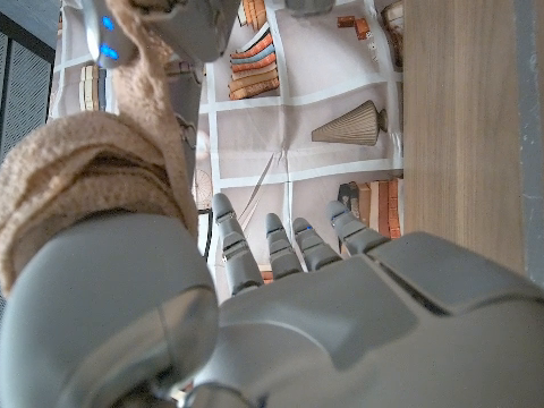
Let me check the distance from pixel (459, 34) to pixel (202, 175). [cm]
Approximately 44.6 cm.
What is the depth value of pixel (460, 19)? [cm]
Approximately 31.6 cm.
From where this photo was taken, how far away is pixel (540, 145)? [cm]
Approximately 20.7 cm.
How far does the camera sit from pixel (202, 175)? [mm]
Approximately 540 mm.
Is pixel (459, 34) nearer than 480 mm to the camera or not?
Yes.
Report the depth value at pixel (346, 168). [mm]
Approximately 493 mm.
